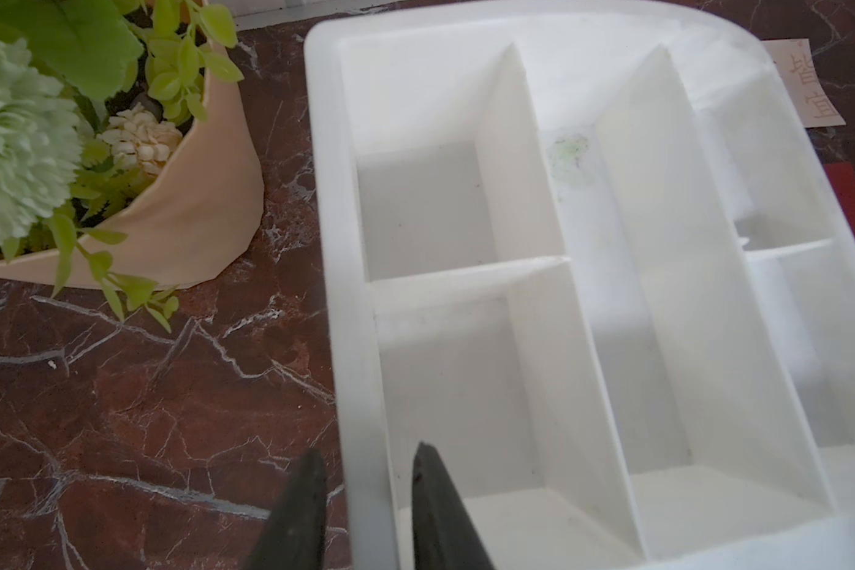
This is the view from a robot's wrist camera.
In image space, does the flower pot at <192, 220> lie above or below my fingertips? above
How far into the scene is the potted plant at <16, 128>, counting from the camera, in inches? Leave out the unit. 4.3
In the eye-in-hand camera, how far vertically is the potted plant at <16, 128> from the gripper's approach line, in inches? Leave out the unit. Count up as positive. +2.4
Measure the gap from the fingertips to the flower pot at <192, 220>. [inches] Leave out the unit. 7.4
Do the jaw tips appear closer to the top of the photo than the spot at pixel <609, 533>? yes
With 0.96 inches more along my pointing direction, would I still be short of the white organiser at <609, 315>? yes
